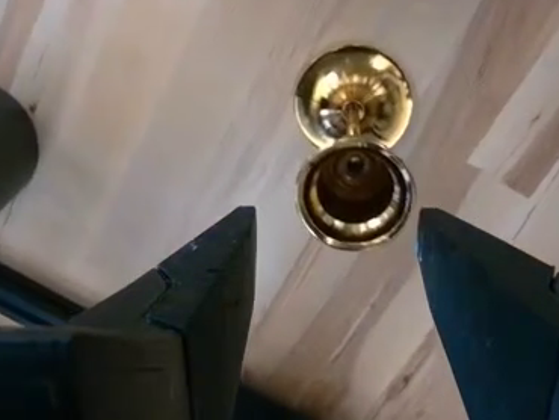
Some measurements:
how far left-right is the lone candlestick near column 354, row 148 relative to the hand 0.6 cm to the right.
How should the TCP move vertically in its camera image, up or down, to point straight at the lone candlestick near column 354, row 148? Up.
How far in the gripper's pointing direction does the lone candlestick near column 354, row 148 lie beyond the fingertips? About 2.9 cm.
